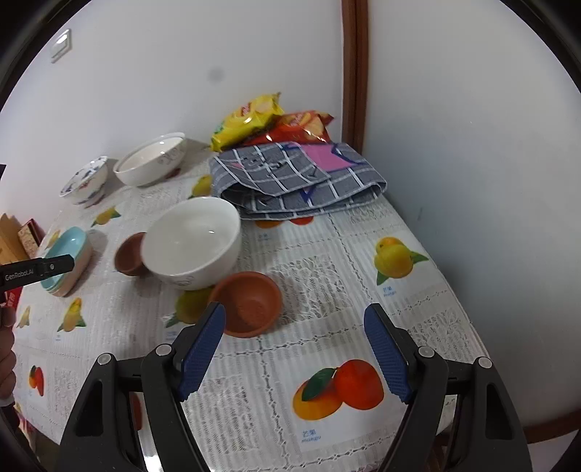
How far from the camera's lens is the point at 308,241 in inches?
11.46

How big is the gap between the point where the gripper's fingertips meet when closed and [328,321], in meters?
0.102

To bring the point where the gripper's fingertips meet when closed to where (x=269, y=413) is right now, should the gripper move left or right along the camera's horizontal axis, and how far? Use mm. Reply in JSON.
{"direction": "left", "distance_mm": 24}

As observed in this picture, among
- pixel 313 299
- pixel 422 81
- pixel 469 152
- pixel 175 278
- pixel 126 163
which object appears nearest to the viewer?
pixel 175 278

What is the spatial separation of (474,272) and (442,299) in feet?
0.544

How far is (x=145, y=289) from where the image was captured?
247mm

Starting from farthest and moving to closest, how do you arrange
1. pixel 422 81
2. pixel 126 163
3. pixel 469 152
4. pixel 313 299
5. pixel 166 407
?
pixel 126 163 → pixel 422 81 → pixel 469 152 → pixel 313 299 → pixel 166 407

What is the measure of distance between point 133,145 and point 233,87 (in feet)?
1.075

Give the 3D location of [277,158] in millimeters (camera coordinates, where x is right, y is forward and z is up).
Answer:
(-30, 370, 155)

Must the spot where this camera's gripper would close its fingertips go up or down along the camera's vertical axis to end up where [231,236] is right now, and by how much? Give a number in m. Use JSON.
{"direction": "up", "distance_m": 0.050}

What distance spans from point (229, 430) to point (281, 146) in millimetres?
420

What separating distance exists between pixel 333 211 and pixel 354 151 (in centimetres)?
15.0

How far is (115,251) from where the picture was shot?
29.3 cm

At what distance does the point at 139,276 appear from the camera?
260mm

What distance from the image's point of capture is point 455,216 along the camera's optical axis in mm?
331

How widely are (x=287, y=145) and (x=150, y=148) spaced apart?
0.397 metres

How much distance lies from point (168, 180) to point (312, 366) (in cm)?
45.6

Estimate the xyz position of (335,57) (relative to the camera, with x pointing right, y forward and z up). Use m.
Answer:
(0.110, 0.440, 0.517)

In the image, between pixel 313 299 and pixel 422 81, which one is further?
pixel 422 81

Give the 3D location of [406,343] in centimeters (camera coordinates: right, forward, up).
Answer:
(4.4, 7.5, -3.8)

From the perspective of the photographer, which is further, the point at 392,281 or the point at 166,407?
the point at 392,281

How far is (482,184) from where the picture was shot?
0.252 meters

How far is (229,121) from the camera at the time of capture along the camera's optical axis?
0.439 m

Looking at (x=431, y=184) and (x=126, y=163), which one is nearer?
(x=431, y=184)

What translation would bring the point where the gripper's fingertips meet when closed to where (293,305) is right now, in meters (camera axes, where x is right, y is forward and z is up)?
(-0.003, 0.102, -0.025)

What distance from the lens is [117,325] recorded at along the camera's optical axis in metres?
0.208

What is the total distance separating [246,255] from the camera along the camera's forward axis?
281 mm
